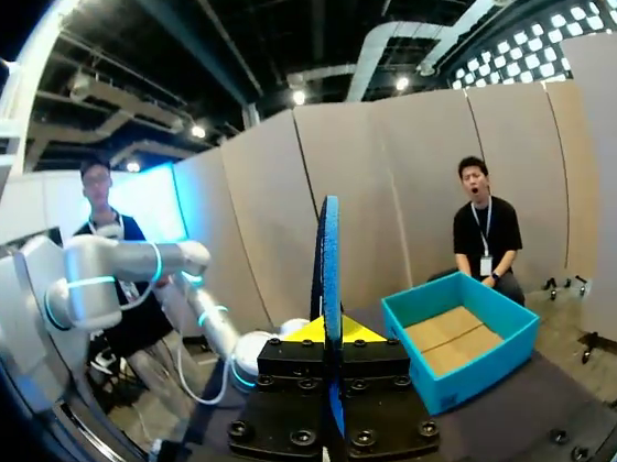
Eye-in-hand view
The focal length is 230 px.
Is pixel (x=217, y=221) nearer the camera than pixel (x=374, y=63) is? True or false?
True

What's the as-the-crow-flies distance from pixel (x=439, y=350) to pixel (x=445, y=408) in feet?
0.7

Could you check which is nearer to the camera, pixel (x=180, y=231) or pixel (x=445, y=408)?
pixel (x=445, y=408)

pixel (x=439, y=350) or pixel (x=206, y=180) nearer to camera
pixel (x=439, y=350)

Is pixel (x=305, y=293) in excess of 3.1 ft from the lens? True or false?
True

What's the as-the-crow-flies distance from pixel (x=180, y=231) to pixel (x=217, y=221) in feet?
1.2

